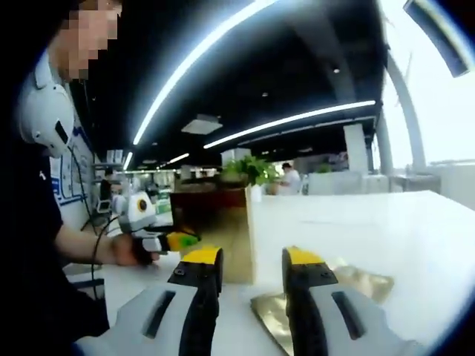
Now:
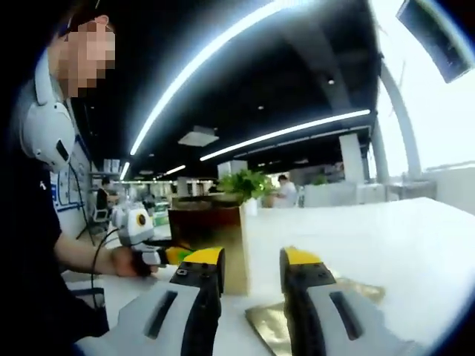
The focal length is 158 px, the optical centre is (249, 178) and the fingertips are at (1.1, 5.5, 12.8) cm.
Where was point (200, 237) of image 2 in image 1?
[203, 222]
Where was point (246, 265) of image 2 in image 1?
[251, 250]
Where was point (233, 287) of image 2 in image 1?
[238, 275]
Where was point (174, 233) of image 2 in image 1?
[177, 219]
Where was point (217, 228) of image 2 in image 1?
[221, 210]
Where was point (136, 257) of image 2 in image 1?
[136, 244]
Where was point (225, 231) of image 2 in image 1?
[230, 214]
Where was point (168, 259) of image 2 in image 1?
[170, 245]
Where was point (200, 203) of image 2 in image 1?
[204, 184]
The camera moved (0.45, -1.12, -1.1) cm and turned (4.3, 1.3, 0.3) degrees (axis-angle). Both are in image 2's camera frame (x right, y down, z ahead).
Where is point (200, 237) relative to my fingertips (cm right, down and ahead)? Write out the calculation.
In image 1: (203, 222)
Lens distortion: small
With the camera's turn undone = (203, 222) rotated by (-4.3, -1.3, -0.3) degrees = (198, 236)
Shift in x = 198 - 200 = -2 px, too small to triangulate
Depth by eye ≈ 22.6 cm
Right of the camera ≈ -7.8 cm
Down from the camera ≈ 9.3 cm
From the fingertips = (right, down, depth) - fingertips = (-7.8, 9.3, 22.6) - (1.1, 5.5, 12.8) = (-8.9, 3.8, 9.8) cm
Between the fingers? no
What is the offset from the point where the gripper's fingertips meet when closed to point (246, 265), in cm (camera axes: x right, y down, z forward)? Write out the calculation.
In image 1: (251, 250)
Lens distortion: too large to triangulate
Depth by eye ≈ 21.6 cm
Right of the camera ≈ -0.6 cm
Down from the camera ≈ 13.3 cm
From the fingertips = (right, down, depth) - fingertips = (-0.6, 13.3, 21.6) - (1.1, 5.5, 12.8) = (-1.7, 7.8, 8.8) cm
Between the fingers? no
